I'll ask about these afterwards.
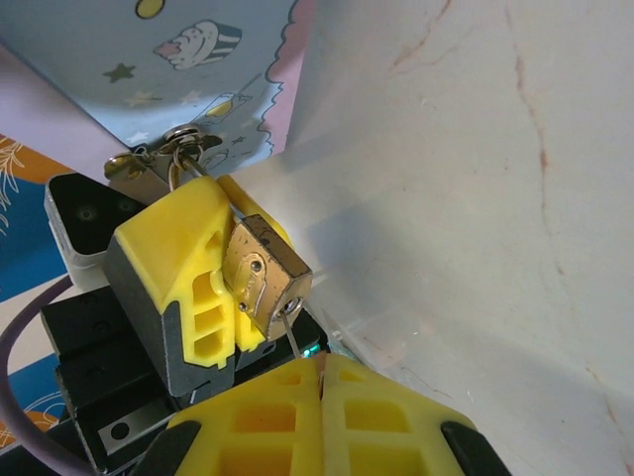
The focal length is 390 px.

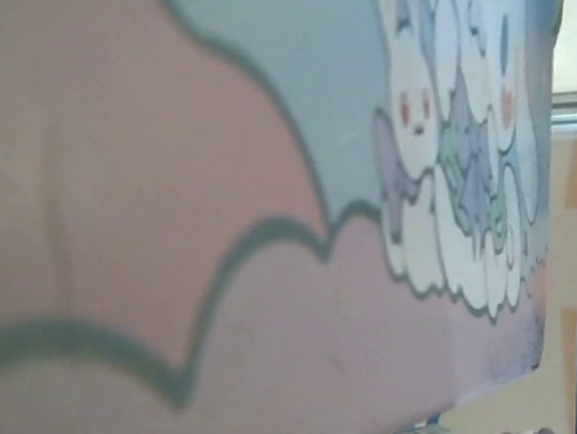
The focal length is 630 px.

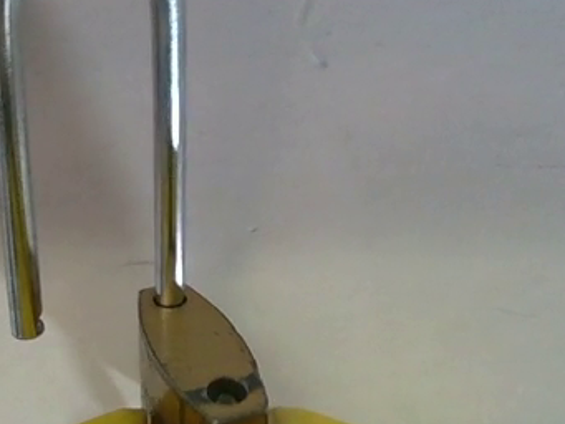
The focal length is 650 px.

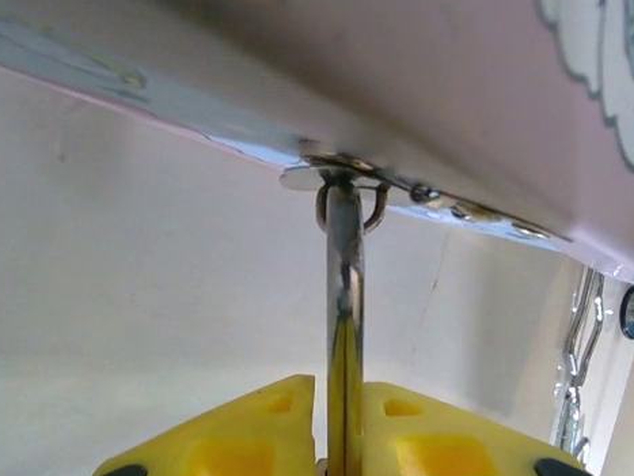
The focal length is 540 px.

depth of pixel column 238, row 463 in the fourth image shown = 7.3cm
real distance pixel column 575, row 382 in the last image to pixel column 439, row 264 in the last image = 22.0cm
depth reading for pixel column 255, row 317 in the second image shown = 7.1cm
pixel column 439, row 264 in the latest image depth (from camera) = 18.5cm
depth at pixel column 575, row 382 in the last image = 34.5cm
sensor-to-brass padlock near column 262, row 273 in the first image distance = 10.9cm
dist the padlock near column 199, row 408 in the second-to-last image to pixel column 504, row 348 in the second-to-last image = 4.6cm
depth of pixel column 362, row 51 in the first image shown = 10.5cm
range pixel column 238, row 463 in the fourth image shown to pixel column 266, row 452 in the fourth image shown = 0.5cm
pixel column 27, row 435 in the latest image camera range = 9.3cm
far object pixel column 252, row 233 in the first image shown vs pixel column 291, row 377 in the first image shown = Pixel column 252, row 233 in the first image shown
